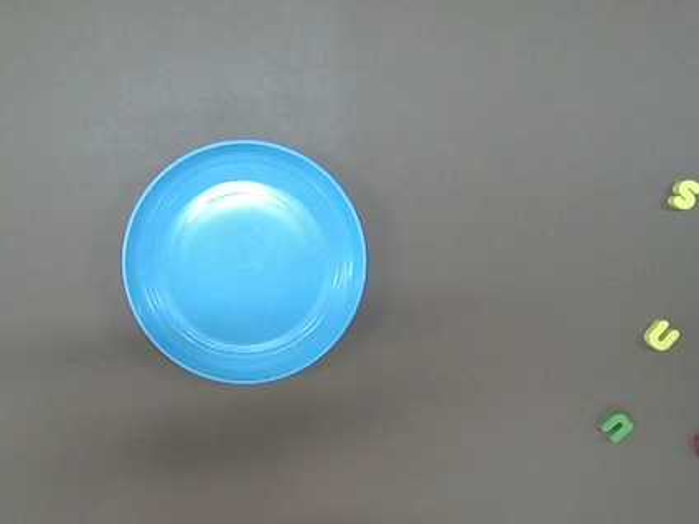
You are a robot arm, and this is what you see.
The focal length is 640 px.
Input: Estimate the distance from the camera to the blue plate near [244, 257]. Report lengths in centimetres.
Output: 53.5
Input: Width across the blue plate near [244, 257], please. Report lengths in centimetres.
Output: 19.8
